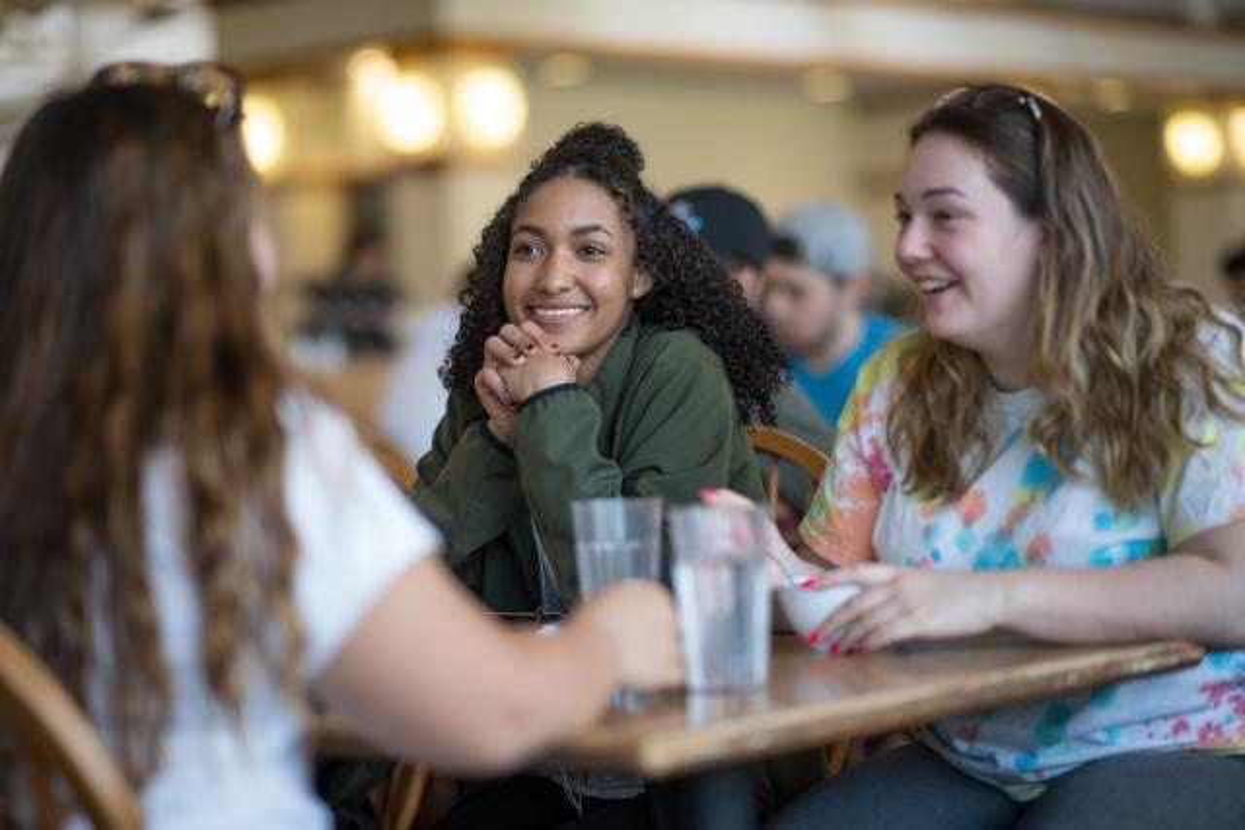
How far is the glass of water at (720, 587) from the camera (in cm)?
203.3
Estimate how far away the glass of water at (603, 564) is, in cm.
209.8
